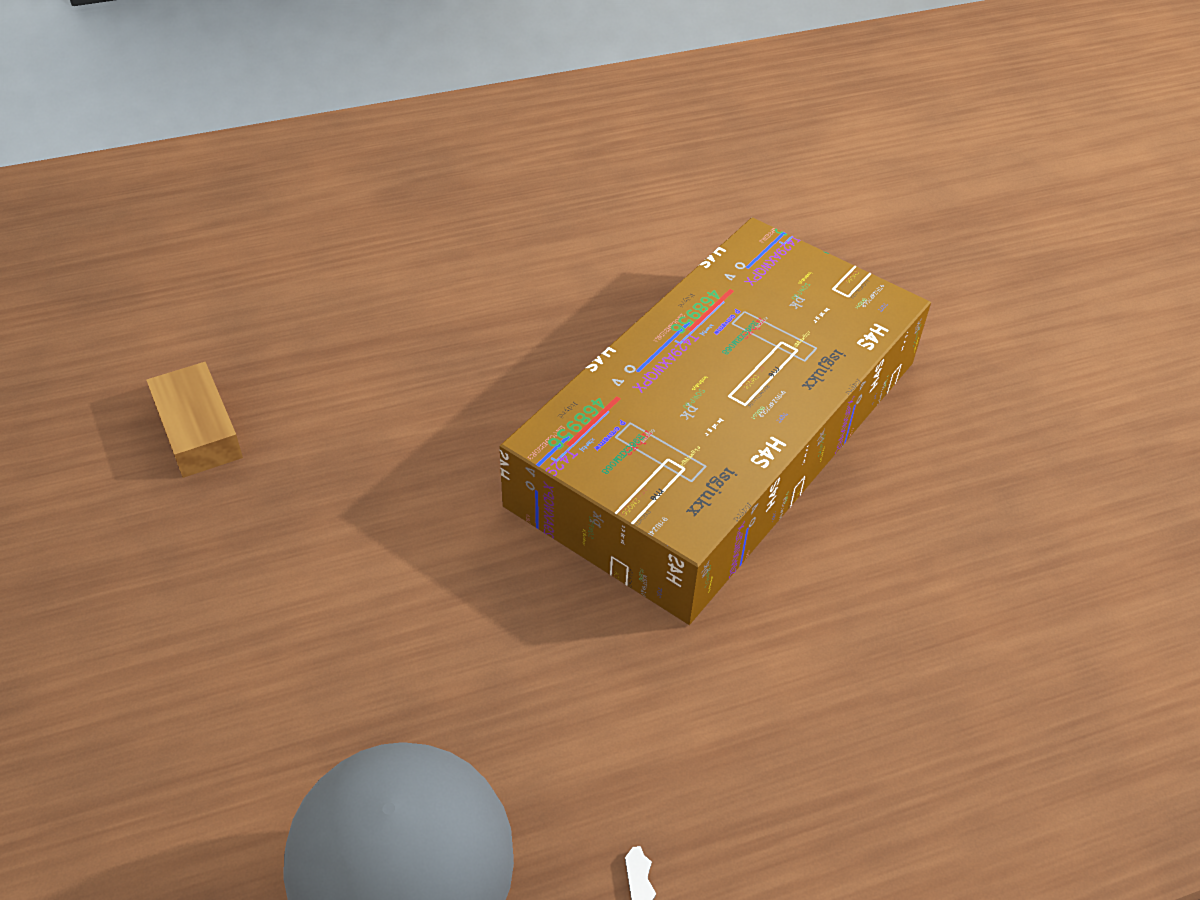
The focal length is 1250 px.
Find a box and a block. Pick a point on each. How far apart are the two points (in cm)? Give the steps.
Box: at (711, 415), depth ≈ 48.1 cm
Block: at (194, 419), depth ≈ 50.5 cm
Offset across the image ≈ 20.7 cm
Depth offset = 50.5 - 48.1 = 2.4 cm
Total distance = √(offset across the image² + depth offset²) = √(20.7² + 2.4²) = 20.8 cm
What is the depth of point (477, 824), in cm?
35.0
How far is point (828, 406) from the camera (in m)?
0.486
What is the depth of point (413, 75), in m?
2.193
